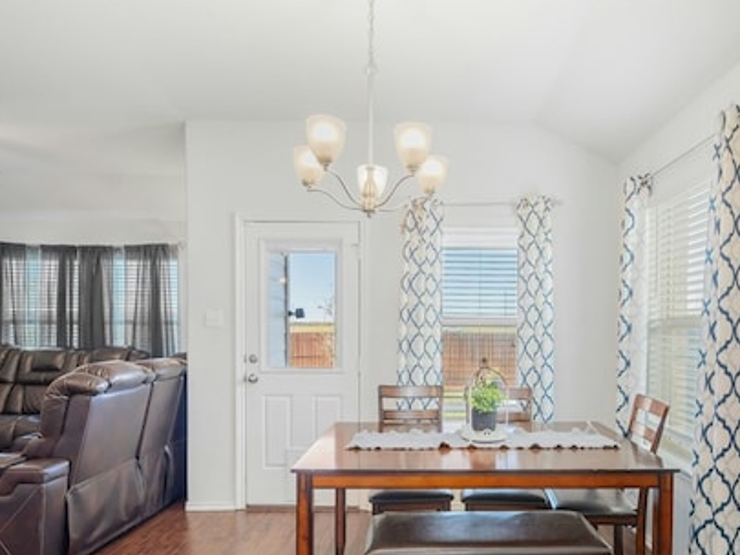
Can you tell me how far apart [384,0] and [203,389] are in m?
2.84

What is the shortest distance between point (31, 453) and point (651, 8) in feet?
11.9

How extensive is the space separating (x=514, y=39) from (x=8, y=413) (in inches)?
212

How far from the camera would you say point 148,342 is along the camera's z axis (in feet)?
20.7

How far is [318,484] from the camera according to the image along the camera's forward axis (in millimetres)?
2168

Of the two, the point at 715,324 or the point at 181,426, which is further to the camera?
the point at 181,426

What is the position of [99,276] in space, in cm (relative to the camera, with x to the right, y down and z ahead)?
(-287, 2, 647)

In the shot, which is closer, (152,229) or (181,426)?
(181,426)

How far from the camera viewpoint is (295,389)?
13.5 ft

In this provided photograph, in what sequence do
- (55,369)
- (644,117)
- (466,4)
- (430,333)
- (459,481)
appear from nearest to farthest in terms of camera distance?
(459,481), (466,4), (644,117), (430,333), (55,369)

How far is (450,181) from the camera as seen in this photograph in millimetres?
4035

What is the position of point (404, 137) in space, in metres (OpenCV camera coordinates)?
(0.15, -0.56, 2.32)

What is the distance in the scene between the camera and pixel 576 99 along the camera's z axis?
132 inches

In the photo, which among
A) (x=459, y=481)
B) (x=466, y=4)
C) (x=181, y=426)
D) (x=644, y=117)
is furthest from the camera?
(x=181, y=426)

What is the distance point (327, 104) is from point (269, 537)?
2.84 metres

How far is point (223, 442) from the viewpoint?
161 inches

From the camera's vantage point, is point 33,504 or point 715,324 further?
point 33,504

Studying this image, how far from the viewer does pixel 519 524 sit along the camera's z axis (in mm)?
2246

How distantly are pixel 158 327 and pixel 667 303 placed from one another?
16.8 feet

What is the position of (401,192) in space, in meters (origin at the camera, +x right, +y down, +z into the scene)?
(0.24, -0.60, 4.06)

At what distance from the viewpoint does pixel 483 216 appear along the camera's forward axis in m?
3.98

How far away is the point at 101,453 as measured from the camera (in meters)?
3.34

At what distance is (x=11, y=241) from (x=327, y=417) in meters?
4.66
